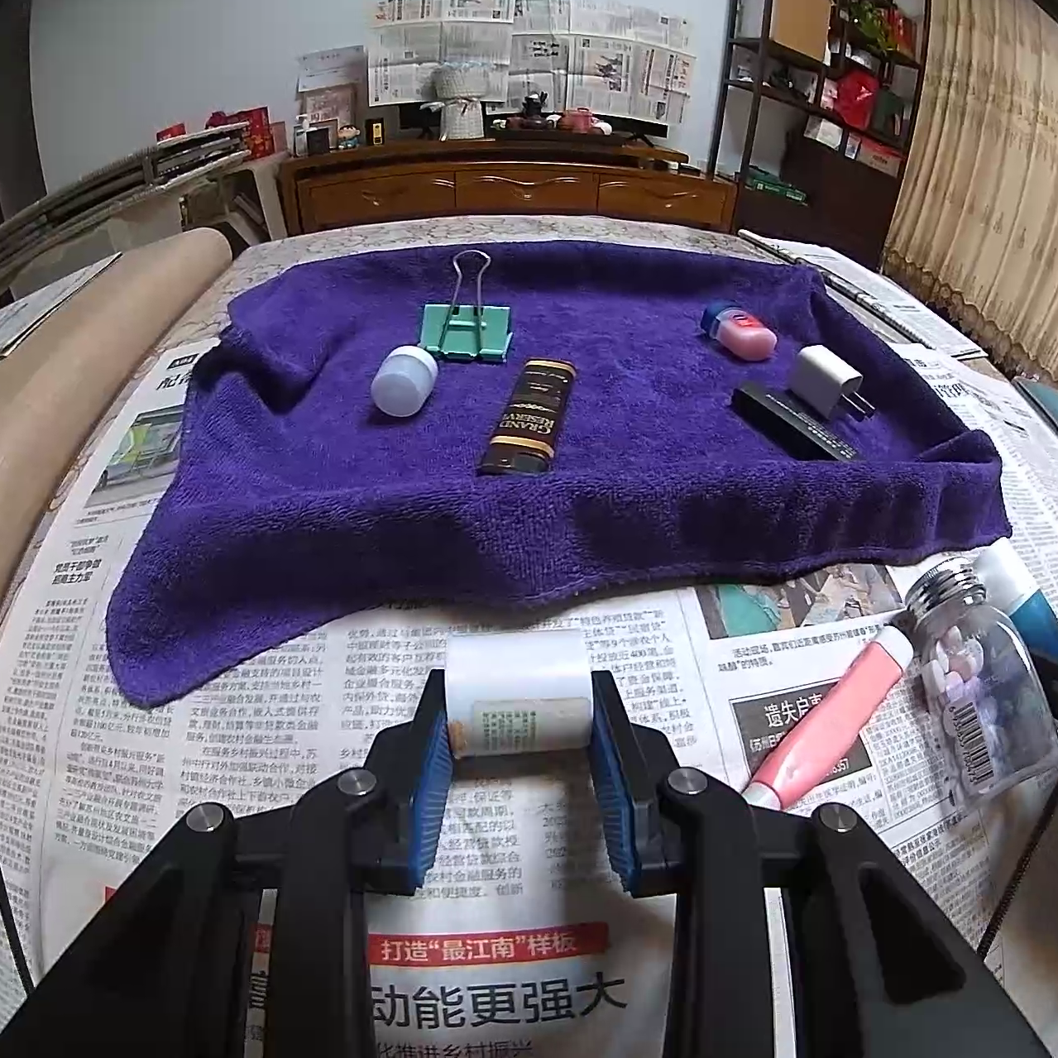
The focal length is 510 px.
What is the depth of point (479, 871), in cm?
10.1
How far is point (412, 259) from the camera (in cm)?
24.7
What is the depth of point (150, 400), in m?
0.22
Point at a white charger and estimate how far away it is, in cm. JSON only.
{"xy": [825, 380], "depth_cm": 20.1}
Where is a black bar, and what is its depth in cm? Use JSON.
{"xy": [792, 422], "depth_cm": 18.9}
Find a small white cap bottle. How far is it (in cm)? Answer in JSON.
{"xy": [404, 380], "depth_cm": 18.1}
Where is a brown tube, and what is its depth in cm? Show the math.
Position in the image: (532, 418)
Edges: (503, 411), (559, 428)
Apparent span = √((559 - 503)² + (428 - 411)²) = 59 px
Real span ≈ 2.2 cm
Depth = focal length × real span / apparent span = 510 × 2.2 / 59 = 19.0 cm
